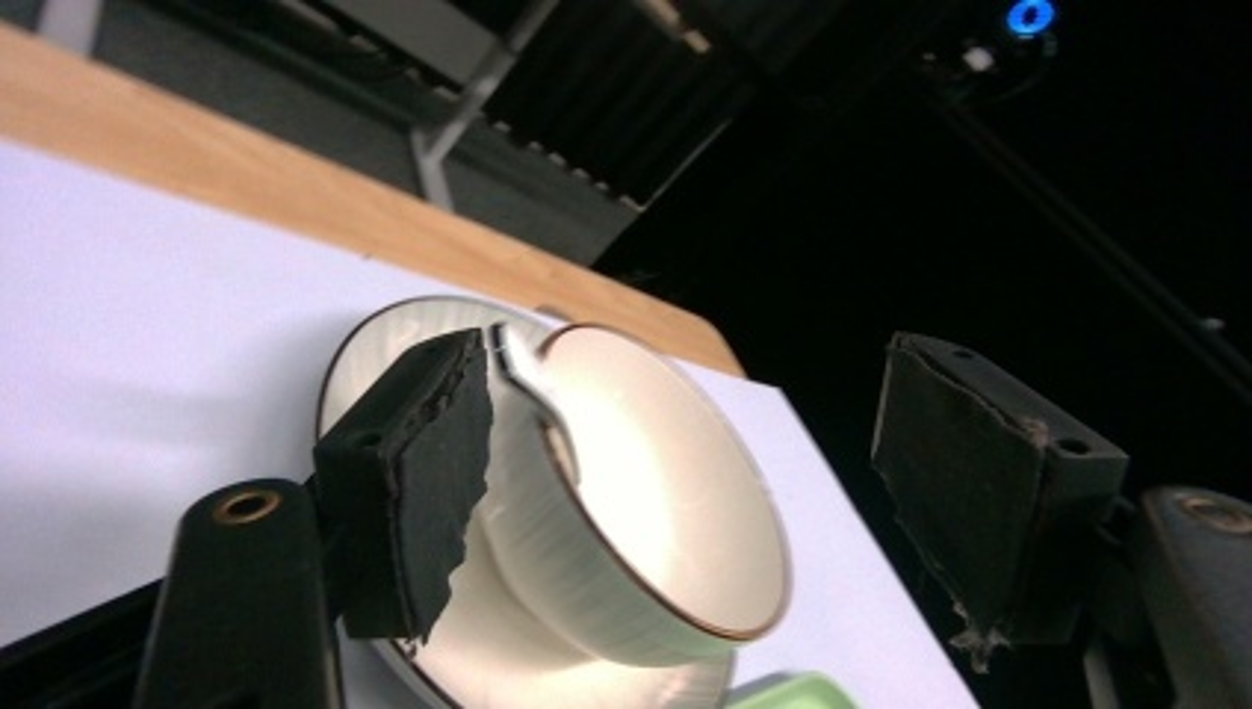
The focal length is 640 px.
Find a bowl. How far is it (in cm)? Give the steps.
Position in the image: (633, 524)
Edges: (636, 341), (636, 663)
Span in pixels = 663 - 341 = 322 px
Actual span: about 11.1 cm
Distance = focal length * actual span / span in pixels = 640 * 11.1 / 322 = 22.1 cm
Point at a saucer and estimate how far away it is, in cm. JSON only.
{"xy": [494, 660], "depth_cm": 18.6}
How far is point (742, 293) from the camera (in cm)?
139.8
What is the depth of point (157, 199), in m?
0.23
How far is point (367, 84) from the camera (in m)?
1.81
